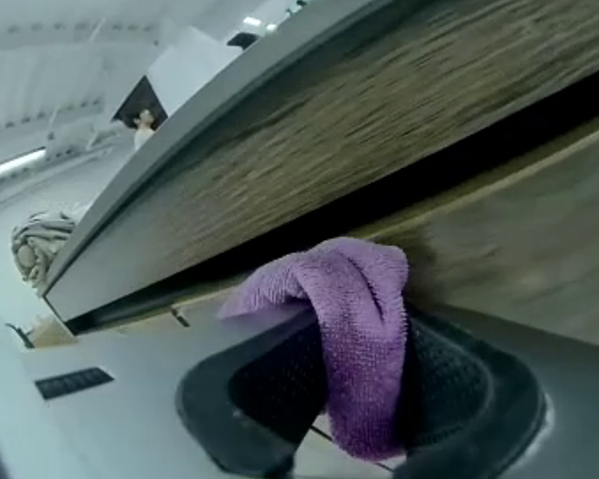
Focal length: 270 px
depth at the surface at column 214, row 94 (meters) = 0.10
the surface at column 182, row 83 or the surface at column 219, row 101 nearer camera = surface at column 219, row 101
camera proximity the wooden cabinet door @ column 555, row 158 vs the surface at column 568, row 2 = surface at column 568, row 2
